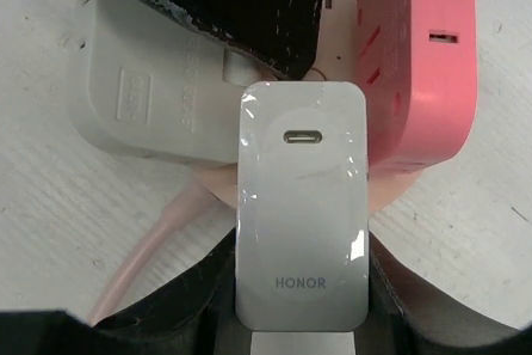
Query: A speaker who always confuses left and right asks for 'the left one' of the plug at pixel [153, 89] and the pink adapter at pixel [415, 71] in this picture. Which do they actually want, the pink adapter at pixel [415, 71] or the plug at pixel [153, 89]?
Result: the pink adapter
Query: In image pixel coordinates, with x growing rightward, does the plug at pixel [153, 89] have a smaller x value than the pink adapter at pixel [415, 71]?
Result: yes
